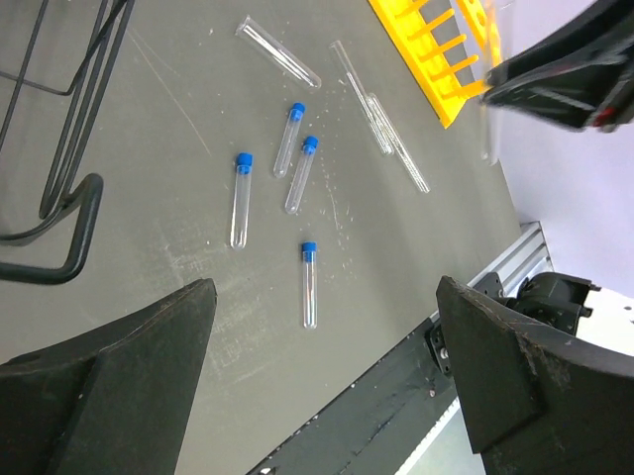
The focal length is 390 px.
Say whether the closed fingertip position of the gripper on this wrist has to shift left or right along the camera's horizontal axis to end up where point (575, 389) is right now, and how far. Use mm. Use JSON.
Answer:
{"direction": "right", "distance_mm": 43}

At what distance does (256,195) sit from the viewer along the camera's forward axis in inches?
14.32

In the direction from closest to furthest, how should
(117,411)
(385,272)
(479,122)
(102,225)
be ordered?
1. (117,411)
2. (102,225)
3. (385,272)
4. (479,122)

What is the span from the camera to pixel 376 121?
485 mm

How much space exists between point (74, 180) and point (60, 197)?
16mm

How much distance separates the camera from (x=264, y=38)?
0.39 meters

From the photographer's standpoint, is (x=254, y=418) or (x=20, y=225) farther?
(x=254, y=418)

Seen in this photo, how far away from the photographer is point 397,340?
457 mm

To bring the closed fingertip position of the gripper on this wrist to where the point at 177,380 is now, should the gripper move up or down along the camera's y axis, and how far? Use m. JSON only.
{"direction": "down", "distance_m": 0.023}

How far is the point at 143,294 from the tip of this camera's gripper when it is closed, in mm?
198

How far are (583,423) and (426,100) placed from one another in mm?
560

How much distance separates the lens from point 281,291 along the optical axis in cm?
36.7

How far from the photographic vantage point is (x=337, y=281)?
412 mm

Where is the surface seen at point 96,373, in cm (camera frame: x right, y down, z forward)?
(-4.4, 2.6, 7.4)

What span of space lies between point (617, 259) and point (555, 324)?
0.37 m

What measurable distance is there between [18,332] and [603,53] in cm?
41.8

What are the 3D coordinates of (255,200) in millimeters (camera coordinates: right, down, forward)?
(-63, -35, 362)

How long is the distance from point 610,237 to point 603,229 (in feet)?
0.06

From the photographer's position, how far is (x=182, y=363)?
0.384 ft

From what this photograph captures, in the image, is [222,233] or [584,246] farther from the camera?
[584,246]

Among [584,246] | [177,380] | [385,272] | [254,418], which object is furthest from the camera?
[584,246]

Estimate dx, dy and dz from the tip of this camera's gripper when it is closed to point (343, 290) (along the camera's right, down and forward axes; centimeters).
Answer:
(2.2, 3.7, 26.6)

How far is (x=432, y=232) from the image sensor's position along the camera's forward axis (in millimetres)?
527

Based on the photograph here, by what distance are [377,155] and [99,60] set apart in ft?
1.00

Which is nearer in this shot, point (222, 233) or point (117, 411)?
point (117, 411)

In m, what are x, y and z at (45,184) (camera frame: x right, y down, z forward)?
(-0.189, -0.037, 0.261)

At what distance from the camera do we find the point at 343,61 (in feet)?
1.52
